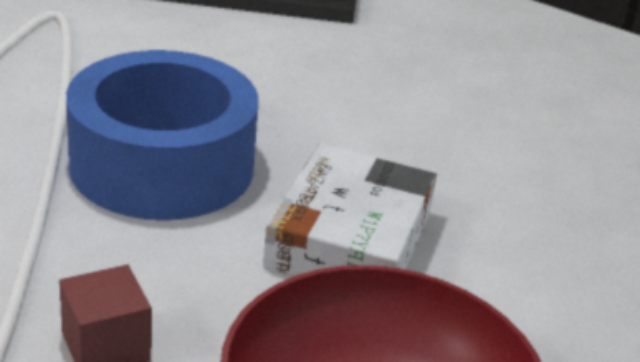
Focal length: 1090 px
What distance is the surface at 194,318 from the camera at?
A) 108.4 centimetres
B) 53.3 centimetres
B) 53.3 centimetres
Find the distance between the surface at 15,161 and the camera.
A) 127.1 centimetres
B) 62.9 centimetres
B) 62.9 centimetres
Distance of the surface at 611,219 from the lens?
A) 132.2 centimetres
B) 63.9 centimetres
B) 63.9 centimetres
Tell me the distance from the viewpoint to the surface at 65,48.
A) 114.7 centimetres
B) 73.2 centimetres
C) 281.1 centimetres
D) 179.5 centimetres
B) 73.2 centimetres
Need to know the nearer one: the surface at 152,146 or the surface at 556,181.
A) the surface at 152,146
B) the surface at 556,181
A) the surface at 152,146
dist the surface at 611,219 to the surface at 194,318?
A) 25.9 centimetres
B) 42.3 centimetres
A) 25.9 centimetres
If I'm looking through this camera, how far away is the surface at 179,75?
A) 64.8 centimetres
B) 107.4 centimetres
A) 64.8 centimetres
